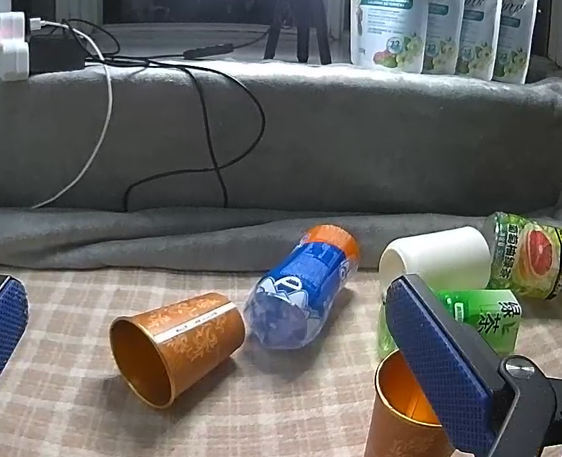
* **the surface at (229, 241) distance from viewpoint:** 42.7 cm
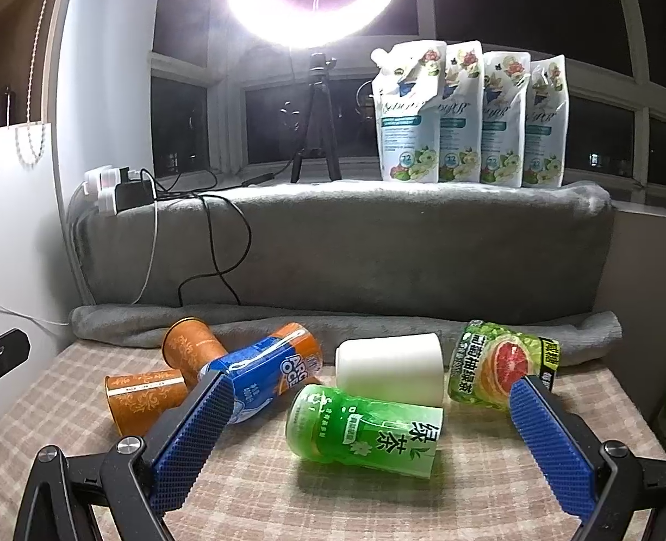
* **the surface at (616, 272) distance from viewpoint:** 32.7 cm
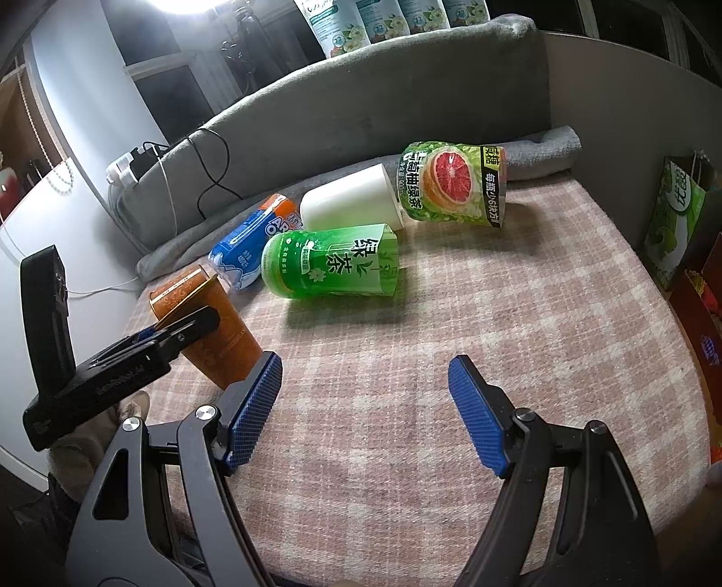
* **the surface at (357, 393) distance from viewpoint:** 18.9 cm
